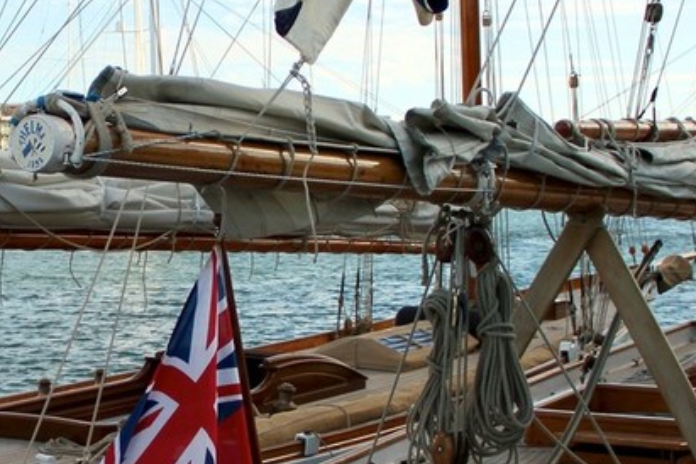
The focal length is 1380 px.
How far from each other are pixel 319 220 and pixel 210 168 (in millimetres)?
1478

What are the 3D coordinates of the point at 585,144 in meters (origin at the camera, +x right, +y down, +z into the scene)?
(1.63, -0.60, 9.92)

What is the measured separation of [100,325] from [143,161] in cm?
2962

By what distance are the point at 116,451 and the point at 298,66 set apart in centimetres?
239

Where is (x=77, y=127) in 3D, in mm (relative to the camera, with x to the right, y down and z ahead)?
(-1218, -472, 6131)

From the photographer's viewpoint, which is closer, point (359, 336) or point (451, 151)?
point (451, 151)

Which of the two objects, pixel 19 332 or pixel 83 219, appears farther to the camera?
pixel 19 332

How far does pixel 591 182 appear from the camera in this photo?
9267mm

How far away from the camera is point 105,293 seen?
141ft

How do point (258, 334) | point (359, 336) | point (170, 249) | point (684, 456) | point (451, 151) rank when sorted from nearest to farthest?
1. point (451, 151)
2. point (684, 456)
3. point (170, 249)
4. point (359, 336)
5. point (258, 334)

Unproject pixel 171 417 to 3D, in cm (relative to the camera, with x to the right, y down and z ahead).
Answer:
(-80, 85, 622)

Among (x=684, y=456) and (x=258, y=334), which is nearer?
(x=684, y=456)

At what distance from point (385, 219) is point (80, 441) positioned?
3416 mm

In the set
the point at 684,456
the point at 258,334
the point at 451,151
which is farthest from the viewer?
the point at 258,334

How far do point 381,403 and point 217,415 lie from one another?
820 cm

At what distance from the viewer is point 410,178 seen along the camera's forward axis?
802 cm

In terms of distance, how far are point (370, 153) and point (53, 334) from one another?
2745 cm

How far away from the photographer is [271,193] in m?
7.47

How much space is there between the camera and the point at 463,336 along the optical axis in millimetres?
8709

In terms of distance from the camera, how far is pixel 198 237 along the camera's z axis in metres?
13.8

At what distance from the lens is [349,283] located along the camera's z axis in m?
54.4

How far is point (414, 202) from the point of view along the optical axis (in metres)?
9.36

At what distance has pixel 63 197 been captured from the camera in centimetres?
1167
